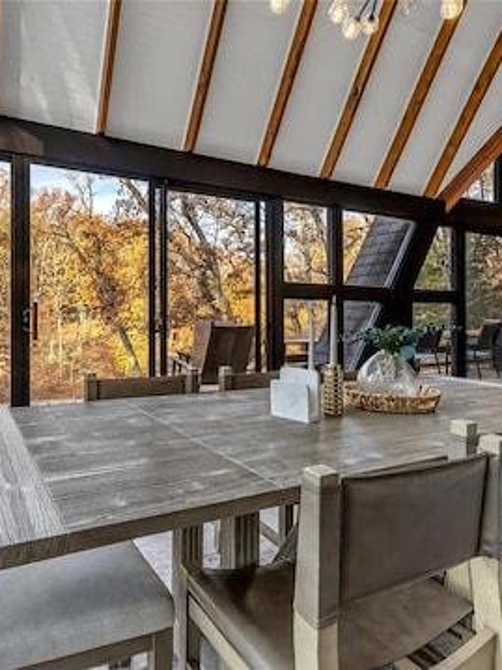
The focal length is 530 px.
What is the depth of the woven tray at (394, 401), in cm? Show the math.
Edge pixels: (346, 400), (440, 400)
Actual span ≈ 34.6 cm
Span in pixels = 440 - 346 = 94 px
Depth = focal length * actual span / span in pixels = 530 * 34.6 / 94 = 195.1 cm
